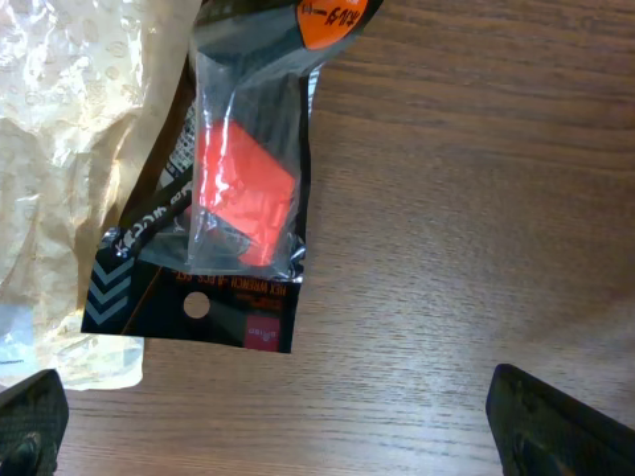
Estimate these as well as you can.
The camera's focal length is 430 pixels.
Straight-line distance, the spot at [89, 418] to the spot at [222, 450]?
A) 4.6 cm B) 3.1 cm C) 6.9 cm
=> C)
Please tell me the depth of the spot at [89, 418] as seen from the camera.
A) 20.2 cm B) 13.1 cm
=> A)
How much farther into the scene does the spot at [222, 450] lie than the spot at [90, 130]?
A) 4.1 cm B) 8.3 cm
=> B)
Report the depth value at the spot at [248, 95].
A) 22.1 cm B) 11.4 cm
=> B)
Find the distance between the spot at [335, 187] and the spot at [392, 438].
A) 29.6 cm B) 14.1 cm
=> B)
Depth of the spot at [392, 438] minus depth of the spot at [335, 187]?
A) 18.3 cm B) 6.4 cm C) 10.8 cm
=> B)
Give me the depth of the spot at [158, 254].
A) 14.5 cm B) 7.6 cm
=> A)
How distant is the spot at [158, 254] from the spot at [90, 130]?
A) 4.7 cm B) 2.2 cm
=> A)
